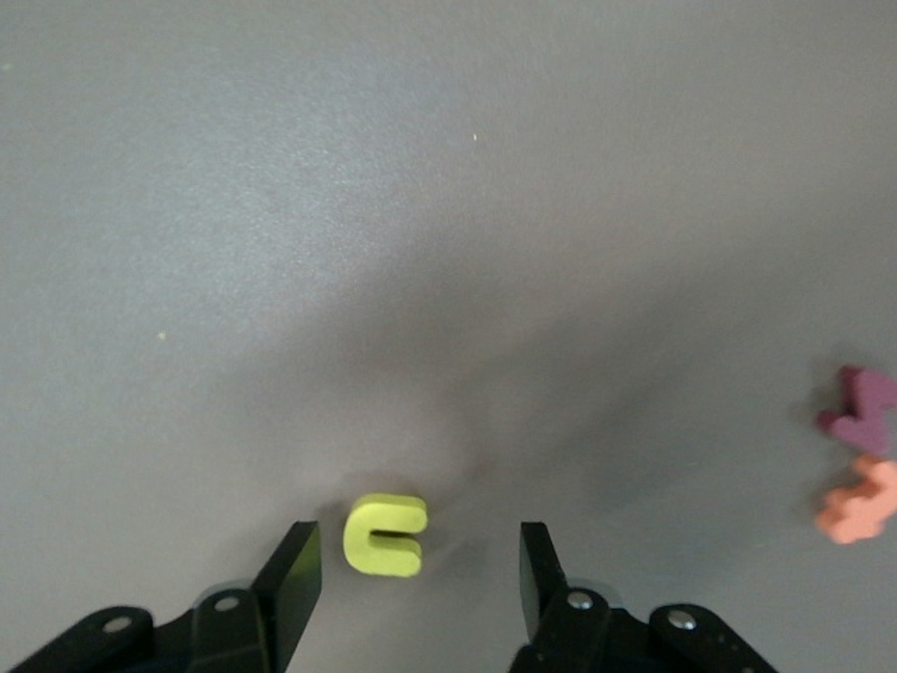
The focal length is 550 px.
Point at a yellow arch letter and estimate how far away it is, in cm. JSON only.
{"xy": [386, 534], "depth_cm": 17.1}
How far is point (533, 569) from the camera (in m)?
0.129
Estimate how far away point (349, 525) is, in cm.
16.3
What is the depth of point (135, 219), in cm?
15.2
